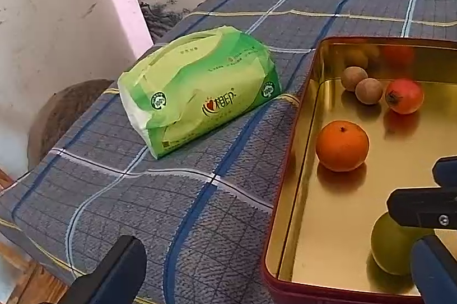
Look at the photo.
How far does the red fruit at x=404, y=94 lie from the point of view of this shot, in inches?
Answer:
10.7 in
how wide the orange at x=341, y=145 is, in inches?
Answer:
1.5 in
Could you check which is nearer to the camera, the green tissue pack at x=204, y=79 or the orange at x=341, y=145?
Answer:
the orange
